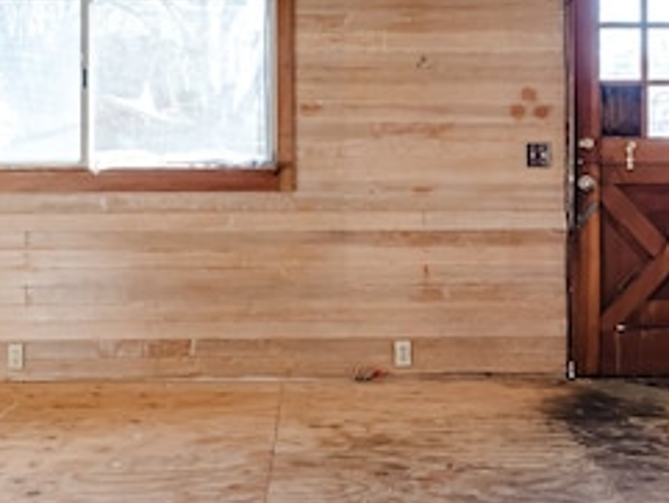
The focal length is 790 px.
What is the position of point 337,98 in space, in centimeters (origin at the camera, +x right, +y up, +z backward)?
(1, 79, -395)

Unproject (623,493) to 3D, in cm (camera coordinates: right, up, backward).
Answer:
(98, -80, -283)

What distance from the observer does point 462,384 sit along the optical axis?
4046mm

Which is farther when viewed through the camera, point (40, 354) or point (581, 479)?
point (40, 354)

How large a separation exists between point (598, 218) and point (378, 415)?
1.54 meters

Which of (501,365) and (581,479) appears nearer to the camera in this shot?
(581,479)

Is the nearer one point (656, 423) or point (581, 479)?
point (581, 479)

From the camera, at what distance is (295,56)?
154 inches

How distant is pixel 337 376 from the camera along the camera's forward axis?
410cm

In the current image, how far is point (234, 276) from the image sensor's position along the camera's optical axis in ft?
13.3

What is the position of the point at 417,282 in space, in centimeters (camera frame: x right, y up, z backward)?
(42, -14, -406)

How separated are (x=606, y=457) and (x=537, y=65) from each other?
74.9 inches

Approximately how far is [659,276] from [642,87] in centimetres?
97

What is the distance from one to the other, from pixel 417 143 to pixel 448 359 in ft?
3.64

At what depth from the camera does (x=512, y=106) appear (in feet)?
13.1

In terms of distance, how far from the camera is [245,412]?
3.64 meters

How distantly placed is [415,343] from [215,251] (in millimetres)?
1113

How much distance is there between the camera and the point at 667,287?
4153 mm

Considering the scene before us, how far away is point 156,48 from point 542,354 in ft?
8.27

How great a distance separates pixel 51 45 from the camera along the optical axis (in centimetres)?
396

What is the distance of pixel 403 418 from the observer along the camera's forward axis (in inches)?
140
